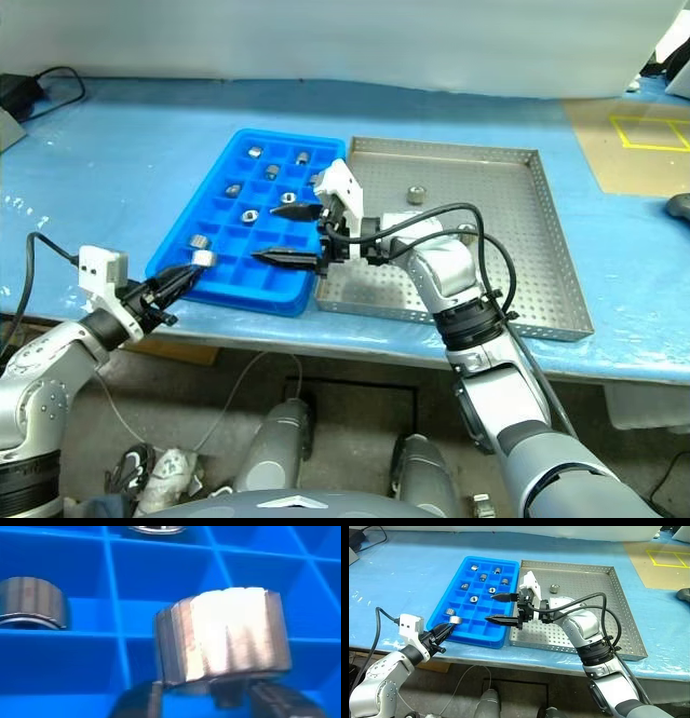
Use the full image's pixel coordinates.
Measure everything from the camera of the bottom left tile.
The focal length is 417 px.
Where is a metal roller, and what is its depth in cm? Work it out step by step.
Position in the image: (224, 636)
Opposite edges: (156, 659), (287, 637)
Size in pixels = √((287 − 156)² + (659 − 637)²) = 133 px
Real size ≈ 3.2 cm
Depth = focal length × real size ÷ size in pixels = 417 × 3.2 ÷ 133 = 10.0 cm
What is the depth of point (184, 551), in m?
0.180
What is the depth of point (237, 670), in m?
0.094
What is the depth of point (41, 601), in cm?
14.6
